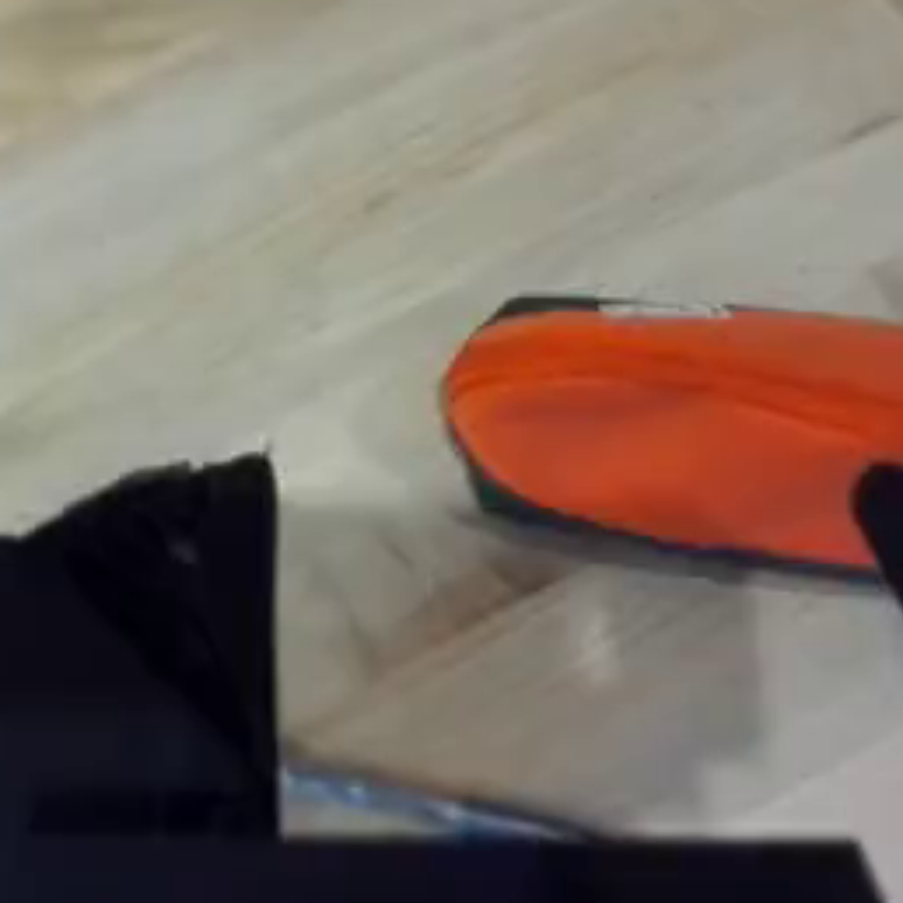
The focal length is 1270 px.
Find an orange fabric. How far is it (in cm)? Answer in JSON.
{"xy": [680, 428], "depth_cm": 34.4}
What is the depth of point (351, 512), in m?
0.434
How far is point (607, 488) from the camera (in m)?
0.371
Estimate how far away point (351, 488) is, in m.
0.436
